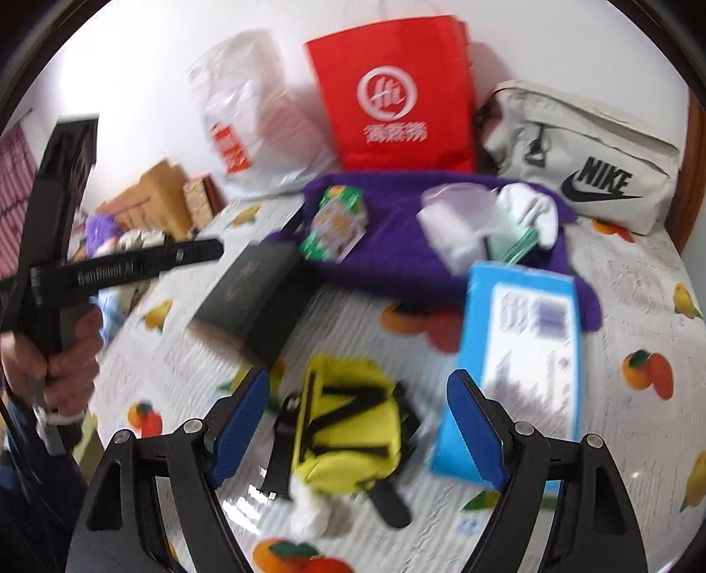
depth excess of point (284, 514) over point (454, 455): 3.4 cm
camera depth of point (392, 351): 23.2 cm
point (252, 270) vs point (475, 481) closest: point (475, 481)
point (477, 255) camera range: 22.0 cm
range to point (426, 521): 13.6 cm
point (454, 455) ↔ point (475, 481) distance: 2.0 cm
